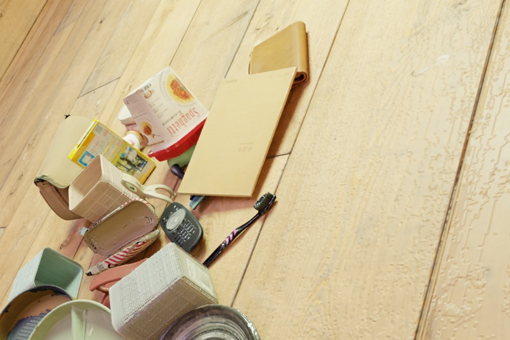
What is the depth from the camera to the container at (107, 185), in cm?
101.0
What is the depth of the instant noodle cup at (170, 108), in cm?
95.8
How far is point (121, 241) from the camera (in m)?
0.907
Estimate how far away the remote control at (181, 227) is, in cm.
86.4
